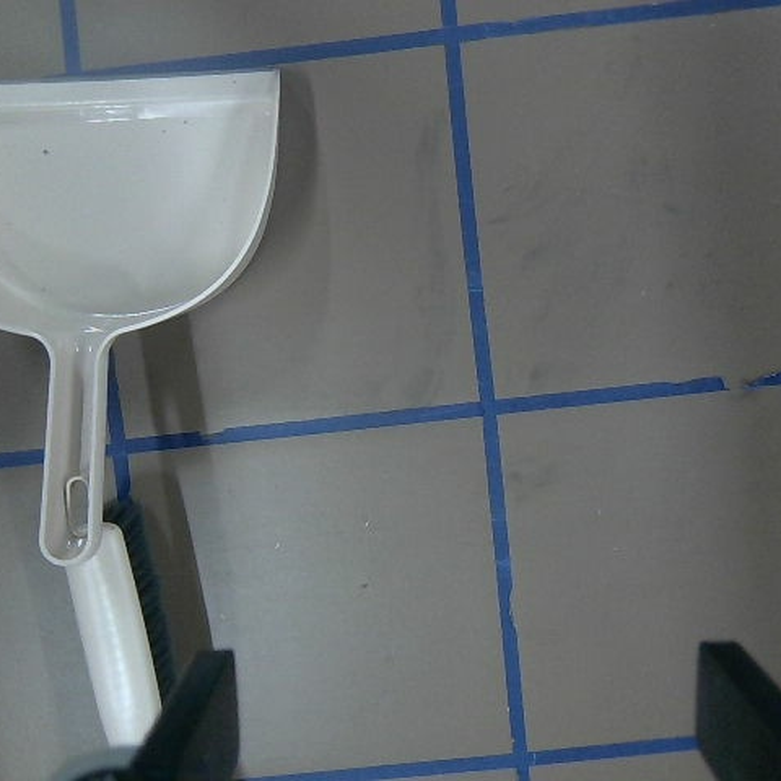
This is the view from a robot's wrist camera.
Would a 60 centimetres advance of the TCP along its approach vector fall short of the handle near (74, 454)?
no
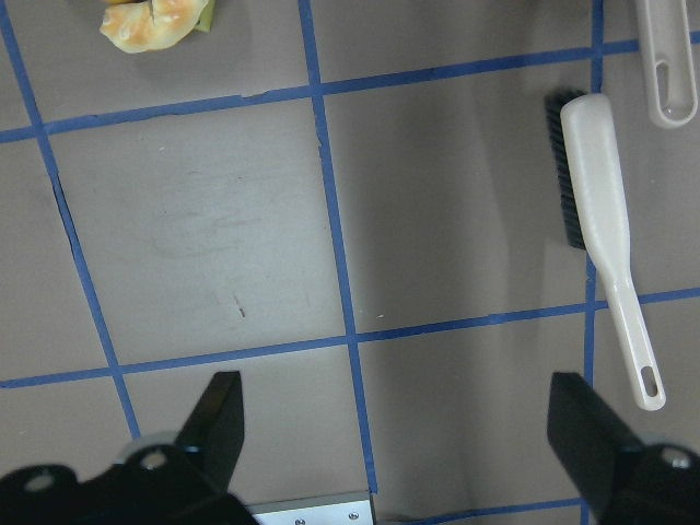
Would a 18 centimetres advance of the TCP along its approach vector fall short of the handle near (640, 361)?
yes
